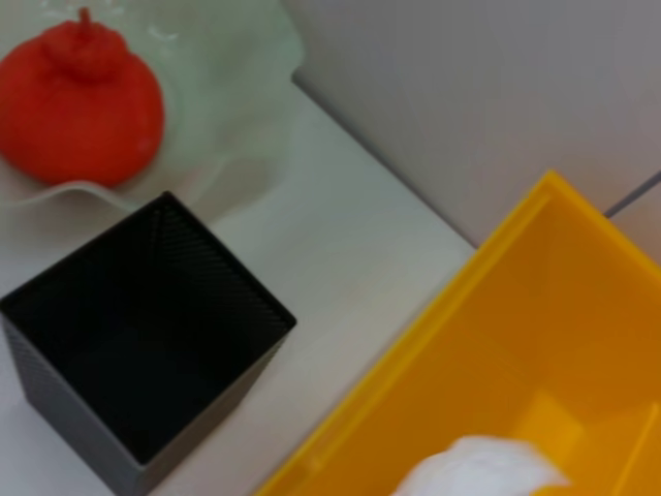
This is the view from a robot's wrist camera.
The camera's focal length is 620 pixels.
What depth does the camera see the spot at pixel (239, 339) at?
27.3 cm
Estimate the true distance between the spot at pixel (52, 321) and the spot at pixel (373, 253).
20.1 cm
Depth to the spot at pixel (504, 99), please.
33.8 cm
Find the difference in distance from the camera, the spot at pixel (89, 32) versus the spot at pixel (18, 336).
9.9 cm
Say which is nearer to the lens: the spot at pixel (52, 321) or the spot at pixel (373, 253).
the spot at pixel (52, 321)
